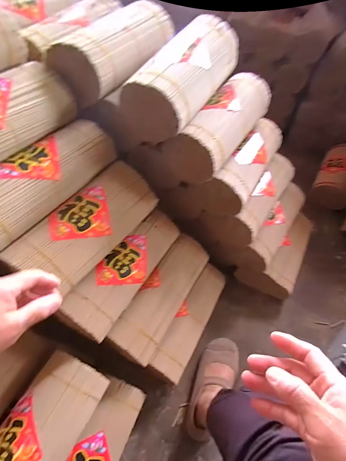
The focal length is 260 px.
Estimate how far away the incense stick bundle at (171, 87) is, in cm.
60.0
